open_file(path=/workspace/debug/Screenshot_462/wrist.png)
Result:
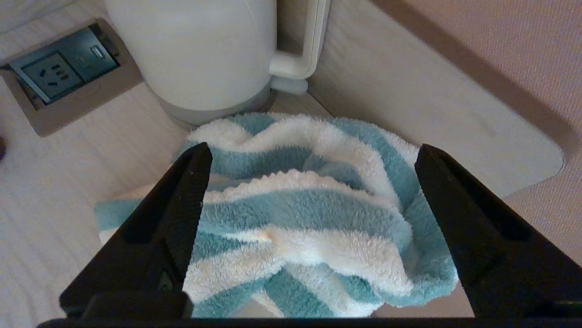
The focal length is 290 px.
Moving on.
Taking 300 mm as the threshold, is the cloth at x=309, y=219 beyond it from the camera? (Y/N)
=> N.
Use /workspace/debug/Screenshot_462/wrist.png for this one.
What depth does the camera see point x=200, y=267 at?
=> Around 237 mm.
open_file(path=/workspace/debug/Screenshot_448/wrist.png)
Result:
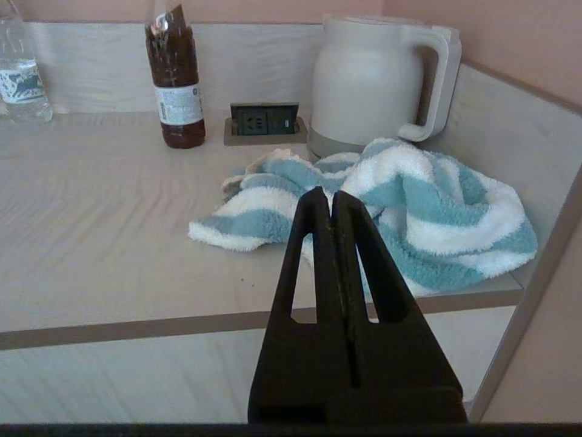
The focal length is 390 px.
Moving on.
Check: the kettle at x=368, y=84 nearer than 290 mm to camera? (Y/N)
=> N.
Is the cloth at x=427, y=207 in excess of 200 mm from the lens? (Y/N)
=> Y.
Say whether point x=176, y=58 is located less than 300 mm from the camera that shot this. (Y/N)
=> N.
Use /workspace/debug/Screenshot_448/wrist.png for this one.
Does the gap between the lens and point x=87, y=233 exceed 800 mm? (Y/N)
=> N.
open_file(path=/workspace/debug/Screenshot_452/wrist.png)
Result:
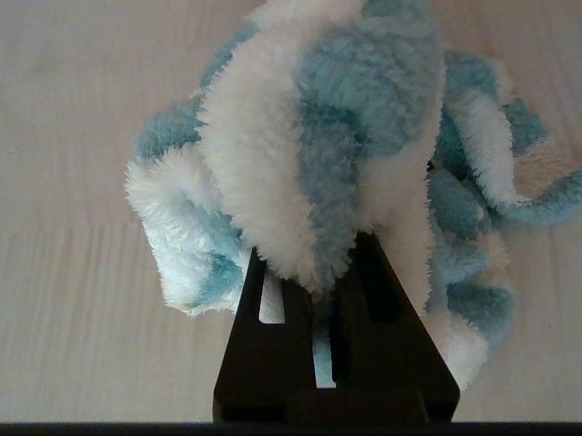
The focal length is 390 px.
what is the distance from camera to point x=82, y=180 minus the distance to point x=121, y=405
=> Around 42 mm.
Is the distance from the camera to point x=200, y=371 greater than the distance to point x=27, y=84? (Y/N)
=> N.
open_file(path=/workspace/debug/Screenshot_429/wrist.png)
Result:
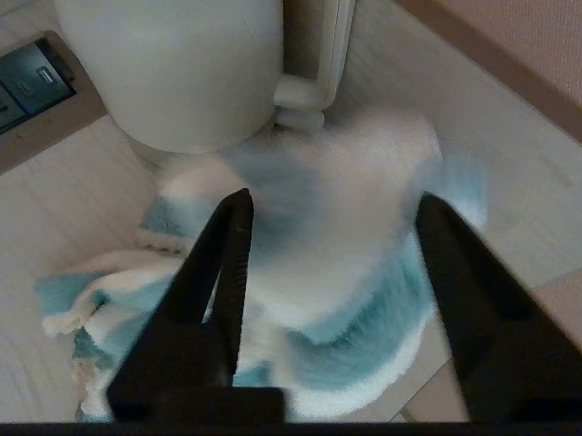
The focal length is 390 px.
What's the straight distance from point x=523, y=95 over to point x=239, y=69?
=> Around 168 mm.
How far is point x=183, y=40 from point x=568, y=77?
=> Around 203 mm.
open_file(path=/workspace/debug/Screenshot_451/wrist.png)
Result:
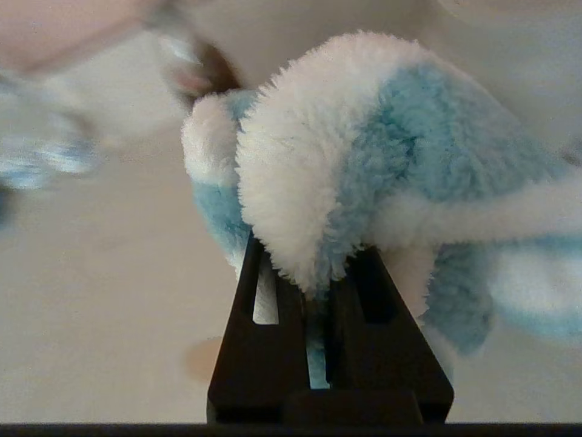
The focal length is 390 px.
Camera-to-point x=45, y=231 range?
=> Around 590 mm.
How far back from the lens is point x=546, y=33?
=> Around 253 mm.
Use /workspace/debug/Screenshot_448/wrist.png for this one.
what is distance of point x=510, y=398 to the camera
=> Around 403 mm.
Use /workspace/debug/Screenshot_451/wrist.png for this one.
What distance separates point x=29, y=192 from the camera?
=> Around 659 mm.
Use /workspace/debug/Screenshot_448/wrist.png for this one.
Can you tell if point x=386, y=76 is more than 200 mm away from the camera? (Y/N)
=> Y.
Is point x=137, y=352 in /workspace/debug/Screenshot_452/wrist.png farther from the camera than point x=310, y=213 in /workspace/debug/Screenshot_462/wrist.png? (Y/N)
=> Y.
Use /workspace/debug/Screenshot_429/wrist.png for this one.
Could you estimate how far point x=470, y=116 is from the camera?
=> Around 216 mm.
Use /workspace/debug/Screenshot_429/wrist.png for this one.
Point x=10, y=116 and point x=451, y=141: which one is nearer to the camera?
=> Point x=451, y=141.
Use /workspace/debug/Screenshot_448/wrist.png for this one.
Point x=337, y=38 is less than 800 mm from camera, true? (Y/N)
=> Y.
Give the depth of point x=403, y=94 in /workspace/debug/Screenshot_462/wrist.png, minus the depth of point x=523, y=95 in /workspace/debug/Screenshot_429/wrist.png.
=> 48 mm.
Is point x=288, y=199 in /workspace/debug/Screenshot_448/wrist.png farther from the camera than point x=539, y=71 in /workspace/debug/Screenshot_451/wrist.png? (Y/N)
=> Y.
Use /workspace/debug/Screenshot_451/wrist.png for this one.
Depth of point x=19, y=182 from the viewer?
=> Around 575 mm.
